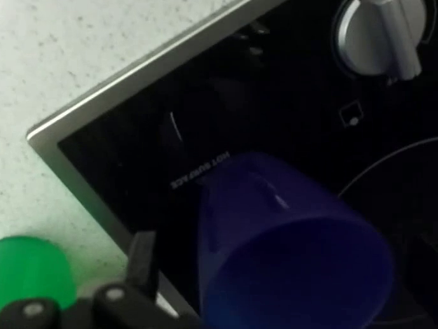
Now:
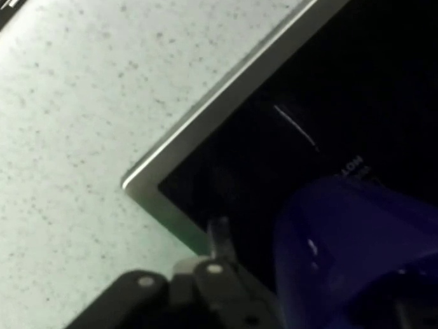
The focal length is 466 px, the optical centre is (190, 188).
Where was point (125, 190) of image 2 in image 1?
[29, 141]
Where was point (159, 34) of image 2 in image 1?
[80, 17]
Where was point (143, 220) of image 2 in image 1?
[42, 169]
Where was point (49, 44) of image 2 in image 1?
out of view
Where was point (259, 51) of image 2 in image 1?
[161, 52]
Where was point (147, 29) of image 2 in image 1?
[70, 12]
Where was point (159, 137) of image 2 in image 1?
[66, 103]
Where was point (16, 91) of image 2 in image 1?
out of view
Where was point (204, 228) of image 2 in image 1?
[93, 186]
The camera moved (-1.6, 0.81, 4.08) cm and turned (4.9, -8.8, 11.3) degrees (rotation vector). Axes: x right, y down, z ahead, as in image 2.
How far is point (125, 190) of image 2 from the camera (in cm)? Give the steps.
Same point in image 1: (29, 141)
Lens distortion: small
With the camera's turn undone = (29, 141) rotated by (-4.9, 8.8, -11.3) degrees = (104, 206)
Parallax in x = 104 − 125 = -21 px
Pixels from centre = 104 − 190 = -86 px
Depth = (focal length × move right − pixels from centre × move ahead) / parallax = (466 × (-1.6) − (-86) × 4.08) / (-21) = (-745.6 − (-350.88)) / (-21) = -394.72 / (-21) = 18.8 cm
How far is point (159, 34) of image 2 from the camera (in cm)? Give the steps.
Same point in image 1: (80, 17)
Lens distortion: small
With the camera's turn undone = (80, 17) rotated by (-4.9, 8.8, -11.3) degrees = (129, 81)
Parallax in y = 81 − 34 = 47 px
Pixels from centre = 81 − 188 = -107 px
Depth = (focal length × move down − pixels from centre × move ahead) / parallax = (466 × 0.81 − (-107) × 4.08) / 47 = (377.46 − (-436.56)) / 47 = 814.02 / 47 = 17.3 cm
